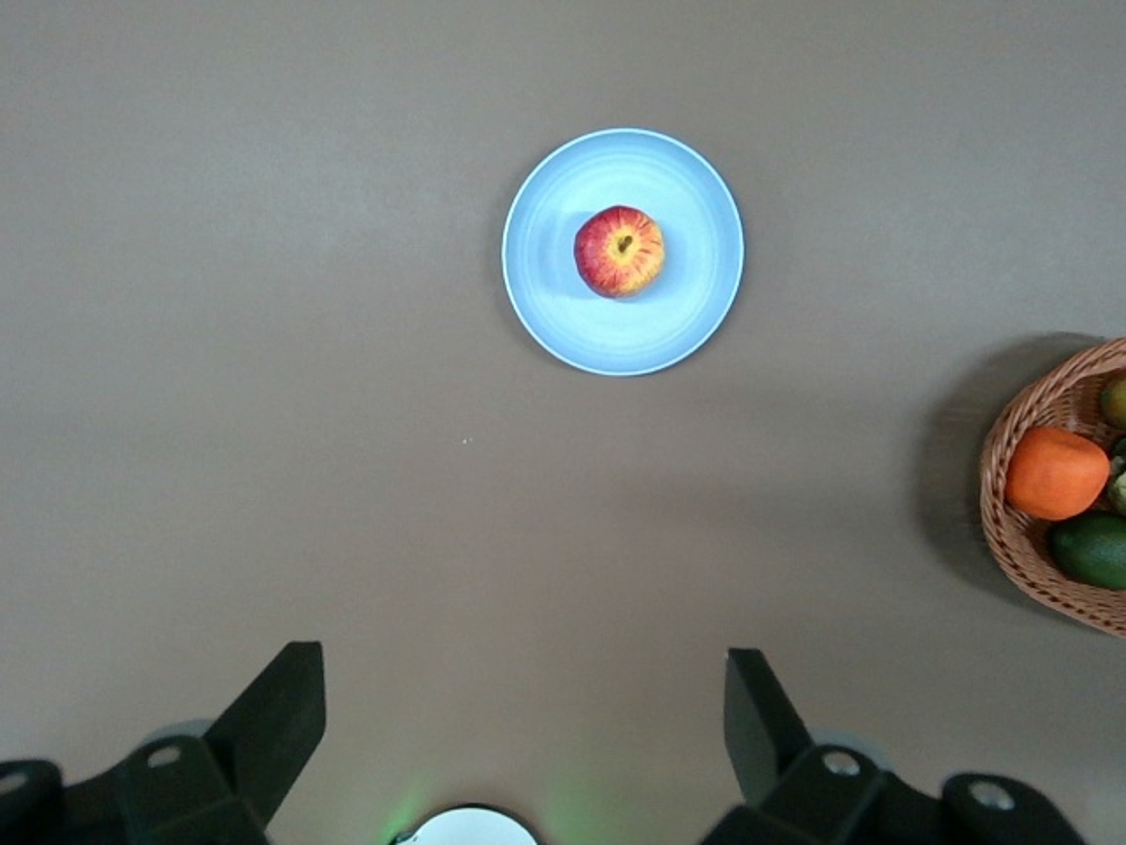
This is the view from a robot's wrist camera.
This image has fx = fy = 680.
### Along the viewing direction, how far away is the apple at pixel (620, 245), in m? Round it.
About 0.51 m.

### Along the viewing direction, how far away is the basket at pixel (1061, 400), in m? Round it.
About 0.58 m.

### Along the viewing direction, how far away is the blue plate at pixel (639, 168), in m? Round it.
About 0.56 m.

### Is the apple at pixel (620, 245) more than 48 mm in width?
Yes.

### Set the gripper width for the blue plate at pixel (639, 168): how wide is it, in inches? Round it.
About 8 in.

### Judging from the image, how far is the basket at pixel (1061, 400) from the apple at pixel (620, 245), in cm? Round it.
About 41 cm.

